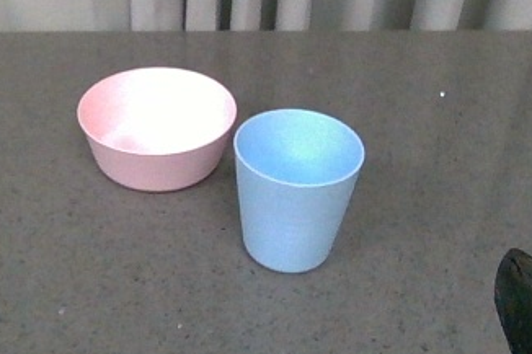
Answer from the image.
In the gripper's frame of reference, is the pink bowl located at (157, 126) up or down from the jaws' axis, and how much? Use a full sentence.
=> The up/down move of the end effector in its own frame that lines it up with the pink bowl located at (157, 126) is 20.4 centimetres down.
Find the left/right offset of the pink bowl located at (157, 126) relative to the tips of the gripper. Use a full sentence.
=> The sideways correction needed to align the end effector with the pink bowl located at (157, 126) is 2.1 centimetres left.
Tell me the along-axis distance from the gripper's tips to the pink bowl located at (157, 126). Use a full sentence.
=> Moving straight along its axis, the tool tip reaches the level of the pink bowl located at (157, 126) after 39.6 centimetres.
